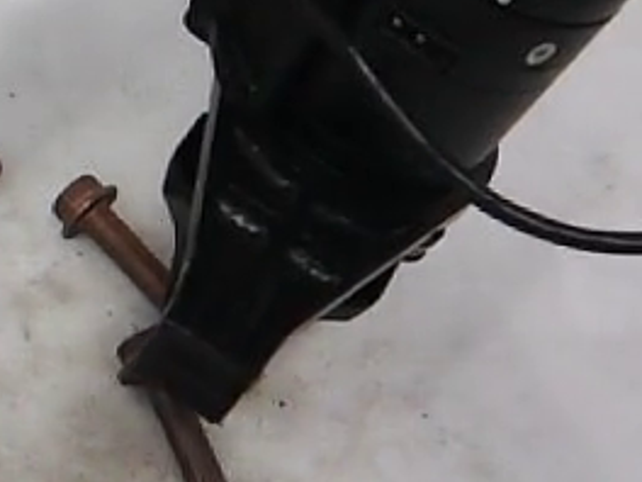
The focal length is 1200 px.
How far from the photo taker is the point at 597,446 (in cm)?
35.9

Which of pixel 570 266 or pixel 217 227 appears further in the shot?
pixel 570 266

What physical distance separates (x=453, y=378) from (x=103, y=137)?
0.415ft

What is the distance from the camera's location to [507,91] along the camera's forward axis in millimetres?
229

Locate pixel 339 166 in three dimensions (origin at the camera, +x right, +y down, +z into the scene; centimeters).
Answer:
(0.4, -1.5, 24.3)

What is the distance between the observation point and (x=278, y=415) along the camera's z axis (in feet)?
1.079

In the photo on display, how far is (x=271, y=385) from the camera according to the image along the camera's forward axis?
333 millimetres

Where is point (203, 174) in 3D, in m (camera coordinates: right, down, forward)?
(-0.024, -0.013, 0.241)

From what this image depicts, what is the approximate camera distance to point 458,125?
0.234 m

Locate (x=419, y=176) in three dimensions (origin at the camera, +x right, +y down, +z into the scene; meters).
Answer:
(0.019, -0.013, 0.241)

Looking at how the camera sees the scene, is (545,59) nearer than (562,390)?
Yes

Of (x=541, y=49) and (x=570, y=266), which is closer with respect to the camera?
(x=541, y=49)

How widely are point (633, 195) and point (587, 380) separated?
78mm

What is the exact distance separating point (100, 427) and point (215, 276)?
0.288 feet

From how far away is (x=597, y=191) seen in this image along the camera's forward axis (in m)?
0.414

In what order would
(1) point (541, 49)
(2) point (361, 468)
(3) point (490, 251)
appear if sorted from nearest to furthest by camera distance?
(1) point (541, 49) < (2) point (361, 468) < (3) point (490, 251)

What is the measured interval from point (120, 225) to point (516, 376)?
5.00 inches

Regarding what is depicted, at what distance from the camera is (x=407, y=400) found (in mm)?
346

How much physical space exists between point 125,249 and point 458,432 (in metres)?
0.109

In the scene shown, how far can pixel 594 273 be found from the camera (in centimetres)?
39.5

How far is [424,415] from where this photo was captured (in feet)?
1.132

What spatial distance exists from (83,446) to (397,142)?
126 mm

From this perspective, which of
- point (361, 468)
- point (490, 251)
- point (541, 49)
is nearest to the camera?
point (541, 49)
